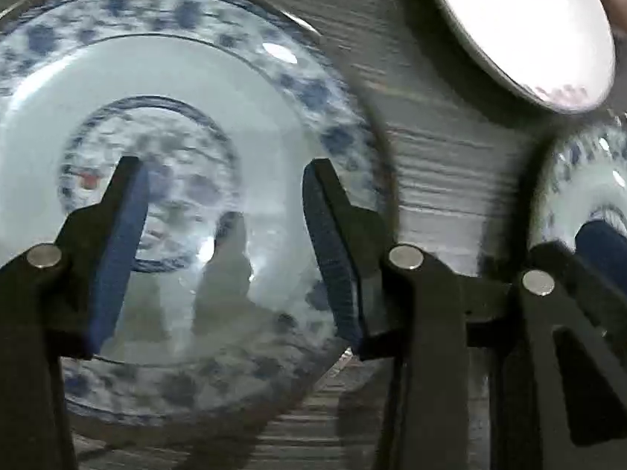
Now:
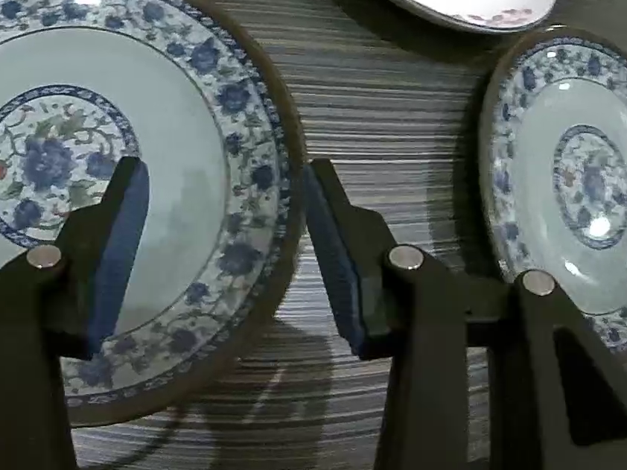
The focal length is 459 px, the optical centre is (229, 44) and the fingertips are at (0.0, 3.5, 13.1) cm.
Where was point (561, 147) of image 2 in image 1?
[589, 222]
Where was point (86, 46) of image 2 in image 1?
[194, 60]
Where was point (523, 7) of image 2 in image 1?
[580, 86]
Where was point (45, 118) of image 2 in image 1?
[145, 130]
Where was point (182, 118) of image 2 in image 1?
[285, 152]
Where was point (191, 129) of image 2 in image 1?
[294, 165]
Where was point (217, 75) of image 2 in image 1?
[323, 114]
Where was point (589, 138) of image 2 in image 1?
[610, 217]
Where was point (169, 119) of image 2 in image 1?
[273, 151]
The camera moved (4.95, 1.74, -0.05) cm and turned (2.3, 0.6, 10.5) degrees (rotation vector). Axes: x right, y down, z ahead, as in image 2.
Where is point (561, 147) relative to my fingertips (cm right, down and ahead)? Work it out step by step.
In image 1: (589, 222)
Lens distortion: too large to triangulate
Estimated depth: about 19.5 cm
Right of the camera: about 17.9 cm
Down from the camera: about 5.6 cm
From the fingertips = (right, down, depth) - fingertips = (17.9, 5.6, 19.5) - (0.0, 3.5, 13.1) = (17.9, 2.1, 6.4) cm
If I closed now, would that point be between the fingertips? no
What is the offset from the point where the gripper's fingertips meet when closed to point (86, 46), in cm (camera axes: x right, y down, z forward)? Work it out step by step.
In image 1: (194, 60)
Lens distortion: small
With the camera's turn undone = (194, 60) rotated by (-2.3, -0.6, -10.5) degrees = (194, 85)
Shift in x = 194 - 86 = 108 px
Pixels from centre = 194 - 229 = -35 px
Depth = (focal length * move right - pixels from centre * move ahead) / shift = (459 * 4.95 - (-35) * (-0.05)) / 108 = (2272.05 - 1.75) / 108 = 2270.3 / 108 = 21.0 cm
Right of the camera: about -6.8 cm
Down from the camera: about 0.1 cm
From the fingertips = (right, down, depth) - fingertips = (-6.8, 0.1, 21.0) - (0.0, 3.5, 13.1) = (-6.8, -3.4, 7.9) cm
If I closed now, would that point be between the fingertips? no
